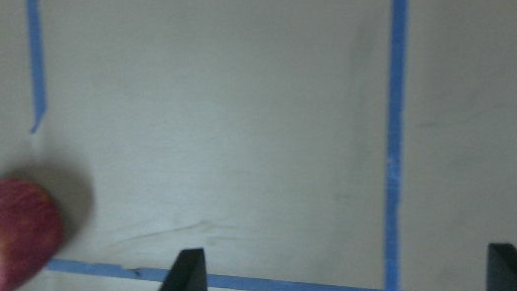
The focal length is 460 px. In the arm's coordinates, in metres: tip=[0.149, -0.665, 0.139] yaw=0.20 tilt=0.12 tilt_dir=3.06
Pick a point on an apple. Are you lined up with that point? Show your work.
Apple: at (26, 224)
Spot straight below the gripper: (354, 162)
Gap right in the picture: about -0.217 m
Gap up in the picture: about -0.038 m
Picture right, in the arm's axes = (cos(yaw), sin(yaw)) = (cos(0.20), sin(0.20)) = (0.980, 0.199)
Picture up, in the arm's axes = (-sin(yaw), cos(yaw)) = (-0.199, 0.980)
Move = gap right * picture right + gap up * picture up = -0.217 * (0.980, 0.199) + (-0.038) * (-0.199, 0.980) = (-0.205, -0.080) m
New position = tip + move = (0.149, -0.665) + (-0.205, -0.080) = (-0.056, -0.745) m
Distance to move = sqrt((-0.205)^2 + (-0.080)^2) = 0.220 m
Lined up (within 0.02 m)? 0.220 >= 0.02, so no
